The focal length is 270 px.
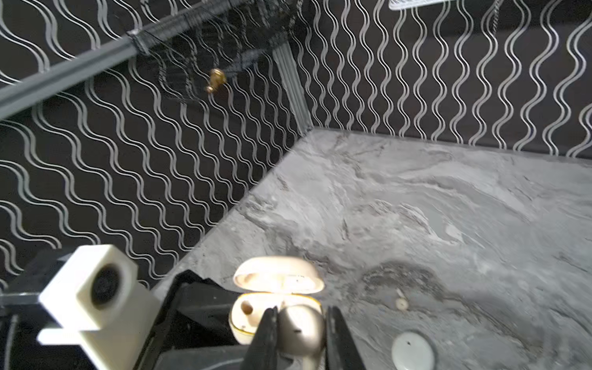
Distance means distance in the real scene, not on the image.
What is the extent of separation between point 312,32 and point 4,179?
669 mm

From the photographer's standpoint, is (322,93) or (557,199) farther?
(322,93)

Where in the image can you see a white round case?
[413, 353]

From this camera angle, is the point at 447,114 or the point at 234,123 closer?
the point at 447,114

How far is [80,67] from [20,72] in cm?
7.3

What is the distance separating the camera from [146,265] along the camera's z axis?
612 mm

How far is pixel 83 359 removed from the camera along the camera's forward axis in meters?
0.204

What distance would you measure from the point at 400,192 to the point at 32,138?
649 millimetres

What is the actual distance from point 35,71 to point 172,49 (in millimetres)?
220

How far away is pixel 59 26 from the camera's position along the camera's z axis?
16.42 inches

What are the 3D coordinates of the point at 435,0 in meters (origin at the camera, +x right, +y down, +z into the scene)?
(0.202, -0.249, 0.366)

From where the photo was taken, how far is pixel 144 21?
50.2 centimetres

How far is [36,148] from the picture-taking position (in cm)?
43.1

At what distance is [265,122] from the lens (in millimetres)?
789

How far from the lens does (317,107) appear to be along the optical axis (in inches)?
32.94

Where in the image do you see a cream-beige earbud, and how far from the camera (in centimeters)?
(301, 333), 9.1 centimeters

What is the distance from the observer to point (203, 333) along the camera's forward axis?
201mm

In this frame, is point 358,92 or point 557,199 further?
point 358,92

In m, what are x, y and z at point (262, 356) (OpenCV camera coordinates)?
(-0.009, 0.042, 0.072)
